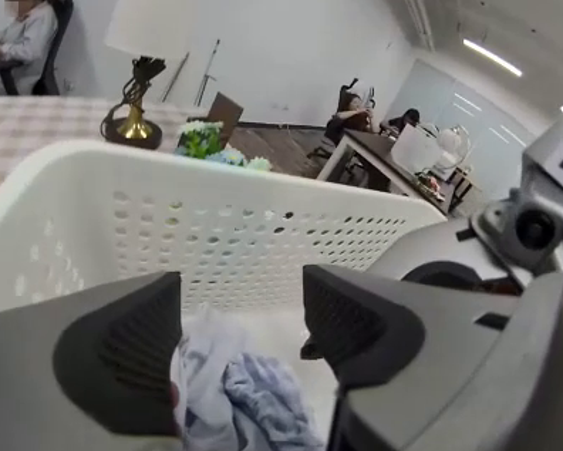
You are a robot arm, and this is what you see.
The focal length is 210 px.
Need depth of the point at (371,60) from the camera.
A. 1.1 meters B. 2.3 meters

B

Need depth of the point at (275,36) from the camera.
A. 1.3 meters B. 3.1 meters C. 2.1 meters

A

Need depth of the point at (259,43) from the camera.
A. 2.3 meters B. 1.3 meters

B

Need depth of the point at (283,7) from the camera.
A. 2.1 meters B. 3.8 meters C. 0.6 meters D. 1.2 meters

D

Need depth of the point at (361,73) from the camera.
A. 7.2 meters B. 4.1 meters C. 2.4 meters

C

